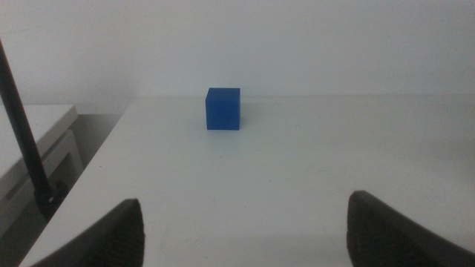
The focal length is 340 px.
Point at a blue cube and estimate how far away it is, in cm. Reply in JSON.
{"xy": [223, 109], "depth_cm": 51.3}
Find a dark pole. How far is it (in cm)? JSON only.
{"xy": [21, 133], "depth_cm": 41.3}
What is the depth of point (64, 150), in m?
0.597
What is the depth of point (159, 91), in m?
0.655
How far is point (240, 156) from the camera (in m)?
0.470
